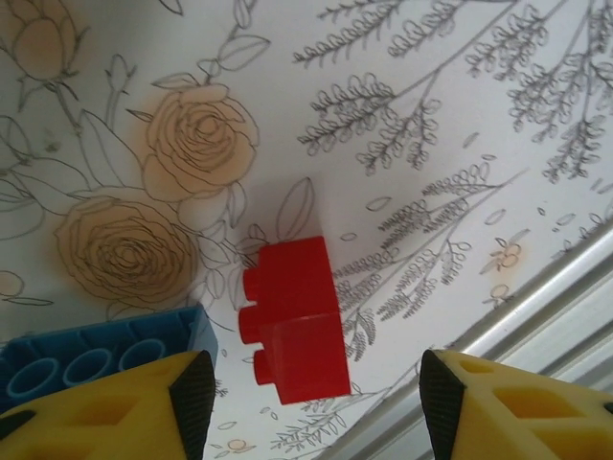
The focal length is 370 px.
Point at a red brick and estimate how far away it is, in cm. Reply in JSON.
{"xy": [292, 321], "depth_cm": 8.4}
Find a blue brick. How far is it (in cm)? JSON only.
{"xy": [96, 355], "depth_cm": 10.5}
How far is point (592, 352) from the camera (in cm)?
14.8
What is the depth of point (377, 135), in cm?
9.6
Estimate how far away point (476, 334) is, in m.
0.137
